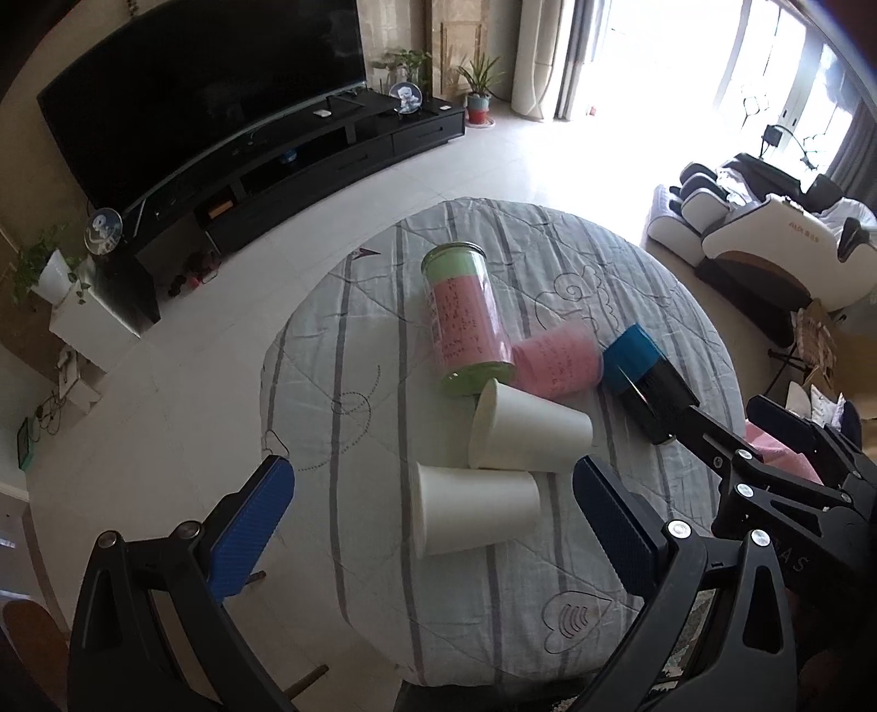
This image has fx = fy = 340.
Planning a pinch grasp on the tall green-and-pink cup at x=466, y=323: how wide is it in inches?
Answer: 2.1 in
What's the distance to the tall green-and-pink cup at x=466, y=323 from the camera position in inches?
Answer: 10.5 in
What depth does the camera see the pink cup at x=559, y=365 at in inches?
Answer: 10.3 in
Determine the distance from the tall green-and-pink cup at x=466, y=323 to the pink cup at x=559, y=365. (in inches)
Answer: 3.3 in
